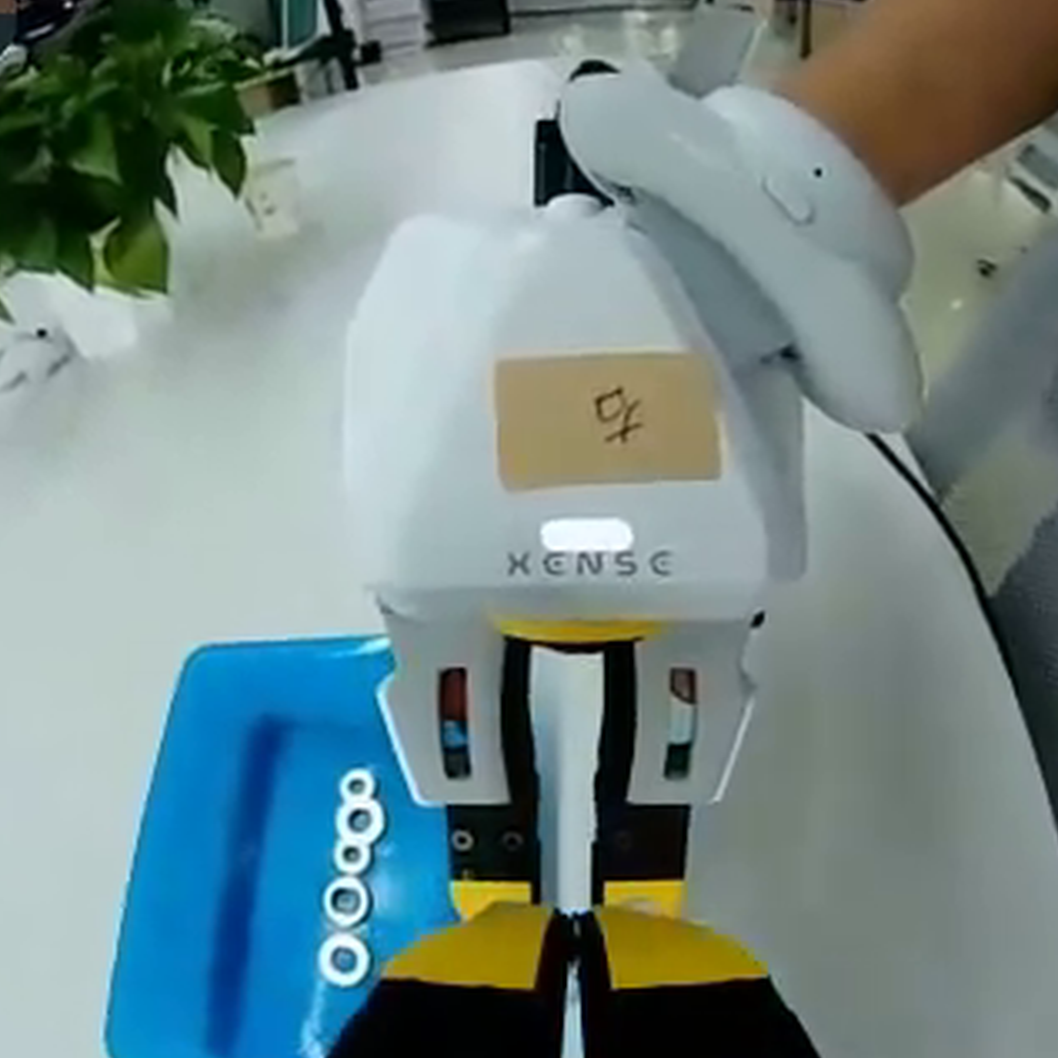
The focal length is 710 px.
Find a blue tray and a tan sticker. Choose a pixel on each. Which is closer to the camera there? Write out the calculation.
Blue tray: at (225, 996), depth ≈ 21.1 cm
Tan sticker: at (579, 418), depth ≈ 7.8 cm
Compare the depths: 7.8 < 21.1
Answer: tan sticker
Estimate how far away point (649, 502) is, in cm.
7.9
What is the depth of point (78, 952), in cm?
22.1
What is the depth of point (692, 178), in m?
0.07
